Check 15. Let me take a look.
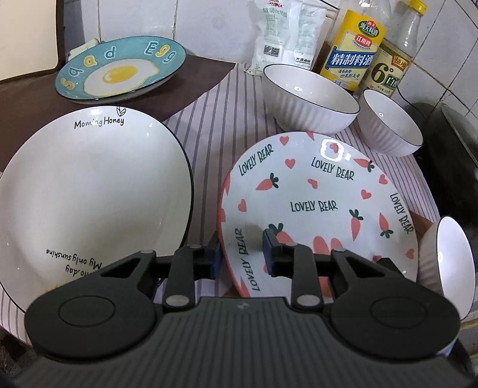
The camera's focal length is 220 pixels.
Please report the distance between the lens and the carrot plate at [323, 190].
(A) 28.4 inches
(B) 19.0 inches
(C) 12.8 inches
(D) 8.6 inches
D
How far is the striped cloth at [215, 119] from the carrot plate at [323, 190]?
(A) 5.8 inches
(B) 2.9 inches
A
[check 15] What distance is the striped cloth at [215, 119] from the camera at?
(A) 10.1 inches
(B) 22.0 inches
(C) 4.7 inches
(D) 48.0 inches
A
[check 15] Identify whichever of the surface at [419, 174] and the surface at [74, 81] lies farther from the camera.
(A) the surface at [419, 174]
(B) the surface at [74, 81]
A
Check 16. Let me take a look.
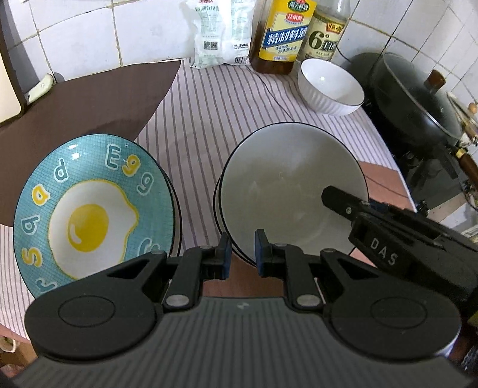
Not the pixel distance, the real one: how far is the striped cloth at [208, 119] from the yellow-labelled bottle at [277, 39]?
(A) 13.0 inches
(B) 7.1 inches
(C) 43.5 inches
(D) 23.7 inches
B
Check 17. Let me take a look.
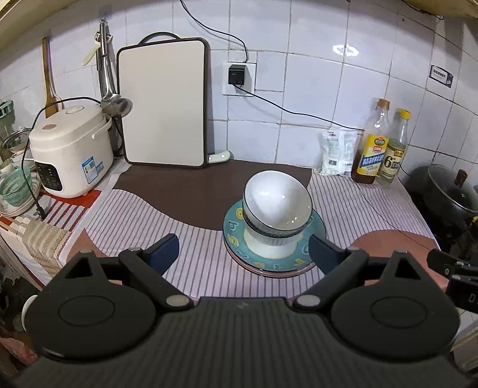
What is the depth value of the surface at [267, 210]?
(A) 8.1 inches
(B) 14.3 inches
B
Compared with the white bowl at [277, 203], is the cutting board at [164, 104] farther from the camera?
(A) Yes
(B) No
A
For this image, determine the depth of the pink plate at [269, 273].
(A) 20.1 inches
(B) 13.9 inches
B
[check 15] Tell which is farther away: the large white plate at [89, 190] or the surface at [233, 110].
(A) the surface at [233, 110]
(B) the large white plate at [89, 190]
A
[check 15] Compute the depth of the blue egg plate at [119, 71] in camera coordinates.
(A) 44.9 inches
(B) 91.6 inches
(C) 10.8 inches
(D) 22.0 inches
C
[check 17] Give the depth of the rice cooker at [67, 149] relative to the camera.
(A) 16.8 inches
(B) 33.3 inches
A
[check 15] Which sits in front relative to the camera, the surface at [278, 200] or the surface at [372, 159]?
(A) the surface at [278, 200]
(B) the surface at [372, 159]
A
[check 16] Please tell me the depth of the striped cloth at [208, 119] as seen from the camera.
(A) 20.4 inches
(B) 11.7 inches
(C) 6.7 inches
B
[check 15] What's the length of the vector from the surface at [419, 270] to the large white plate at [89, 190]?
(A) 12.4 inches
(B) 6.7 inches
A
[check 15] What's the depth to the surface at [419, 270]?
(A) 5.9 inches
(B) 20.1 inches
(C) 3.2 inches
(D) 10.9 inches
A
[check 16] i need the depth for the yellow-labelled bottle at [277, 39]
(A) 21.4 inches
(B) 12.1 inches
B
